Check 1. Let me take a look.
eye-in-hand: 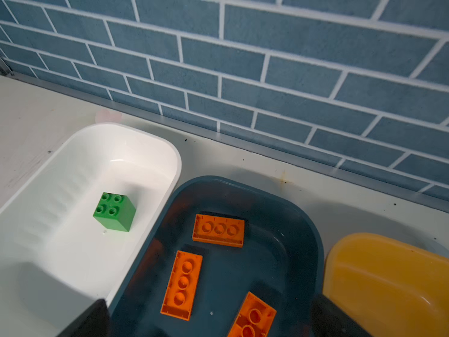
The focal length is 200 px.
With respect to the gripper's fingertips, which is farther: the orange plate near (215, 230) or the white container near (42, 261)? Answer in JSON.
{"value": "white container"}

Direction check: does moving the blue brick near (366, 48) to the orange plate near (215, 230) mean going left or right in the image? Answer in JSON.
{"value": "left"}

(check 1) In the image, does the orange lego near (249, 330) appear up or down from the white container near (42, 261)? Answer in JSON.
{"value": "down"}

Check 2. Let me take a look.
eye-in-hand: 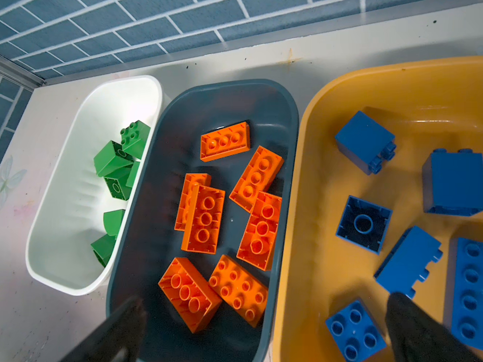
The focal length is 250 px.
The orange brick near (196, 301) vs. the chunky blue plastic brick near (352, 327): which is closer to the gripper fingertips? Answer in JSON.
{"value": "chunky blue plastic brick"}

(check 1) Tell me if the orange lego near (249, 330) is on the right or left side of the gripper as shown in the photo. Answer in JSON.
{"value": "right"}

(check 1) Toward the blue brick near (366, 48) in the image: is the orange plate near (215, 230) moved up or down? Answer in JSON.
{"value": "up"}

